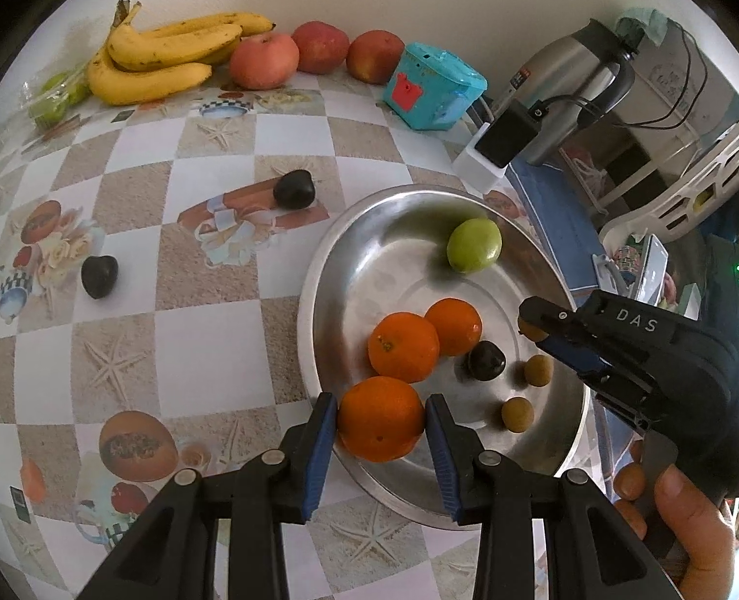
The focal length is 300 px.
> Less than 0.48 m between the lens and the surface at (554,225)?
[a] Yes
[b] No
[a]
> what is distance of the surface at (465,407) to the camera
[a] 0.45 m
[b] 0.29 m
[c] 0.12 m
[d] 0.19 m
[d]
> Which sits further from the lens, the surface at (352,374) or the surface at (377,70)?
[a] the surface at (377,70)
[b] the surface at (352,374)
[a]
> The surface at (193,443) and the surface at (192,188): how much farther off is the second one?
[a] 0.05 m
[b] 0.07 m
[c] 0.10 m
[a]
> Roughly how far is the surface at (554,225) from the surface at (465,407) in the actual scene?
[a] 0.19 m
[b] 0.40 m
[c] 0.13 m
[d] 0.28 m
[d]
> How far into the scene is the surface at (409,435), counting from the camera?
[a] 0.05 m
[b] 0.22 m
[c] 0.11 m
[c]
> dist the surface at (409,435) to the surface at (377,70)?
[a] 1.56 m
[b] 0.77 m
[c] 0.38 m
[c]
